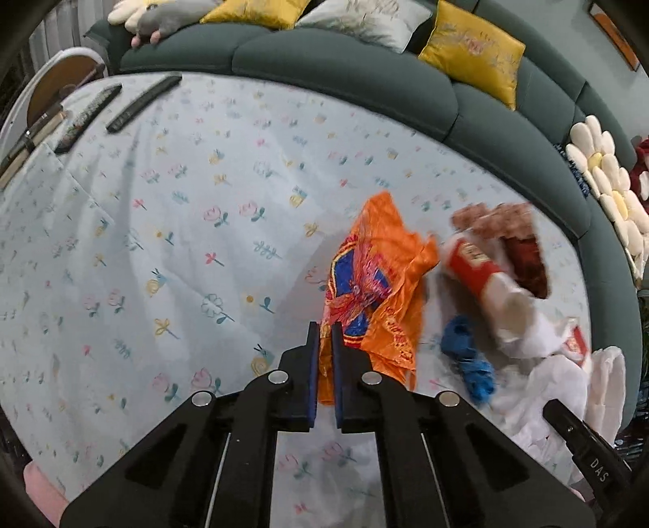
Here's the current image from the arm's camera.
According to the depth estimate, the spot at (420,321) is 6.7 inches from the camera.
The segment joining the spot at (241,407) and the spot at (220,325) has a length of 4.1 inches.
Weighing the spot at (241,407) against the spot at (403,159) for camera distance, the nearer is the spot at (241,407).
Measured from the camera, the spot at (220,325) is 6.1 inches away.
